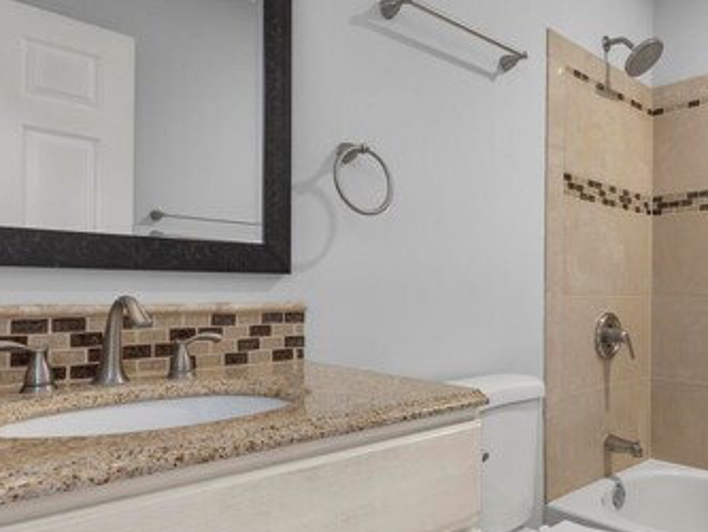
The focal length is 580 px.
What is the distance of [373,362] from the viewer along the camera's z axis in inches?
58.6

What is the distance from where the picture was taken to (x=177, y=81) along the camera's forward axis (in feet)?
4.16

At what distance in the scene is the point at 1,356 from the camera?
1.06m

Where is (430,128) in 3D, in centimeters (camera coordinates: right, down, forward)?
(23, -38, 164)

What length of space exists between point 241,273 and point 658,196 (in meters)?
1.84

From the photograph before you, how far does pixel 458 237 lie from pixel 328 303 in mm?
478

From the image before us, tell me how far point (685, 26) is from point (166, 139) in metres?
2.12

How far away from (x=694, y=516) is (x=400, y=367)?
4.53 ft

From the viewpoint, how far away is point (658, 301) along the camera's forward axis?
7.42ft

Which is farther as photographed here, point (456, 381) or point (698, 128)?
point (698, 128)

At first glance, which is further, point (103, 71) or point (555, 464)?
point (555, 464)

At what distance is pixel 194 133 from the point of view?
50.3 inches

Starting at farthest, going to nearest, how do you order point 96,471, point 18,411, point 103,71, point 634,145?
point 634,145 → point 103,71 → point 18,411 → point 96,471

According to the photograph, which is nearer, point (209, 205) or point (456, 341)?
point (209, 205)

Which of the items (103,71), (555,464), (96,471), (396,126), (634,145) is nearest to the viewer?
(96,471)

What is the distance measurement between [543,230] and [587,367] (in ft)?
1.80

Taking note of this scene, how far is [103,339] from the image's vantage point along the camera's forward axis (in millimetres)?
1107

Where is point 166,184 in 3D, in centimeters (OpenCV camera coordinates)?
(-34, -15, 124)

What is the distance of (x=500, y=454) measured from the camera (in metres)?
1.53

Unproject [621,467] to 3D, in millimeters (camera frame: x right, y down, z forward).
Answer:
(1060, 795, 2098)

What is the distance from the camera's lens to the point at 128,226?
1.19 m

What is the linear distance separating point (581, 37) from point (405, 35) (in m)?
0.87

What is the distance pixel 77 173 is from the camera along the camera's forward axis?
1.16 m
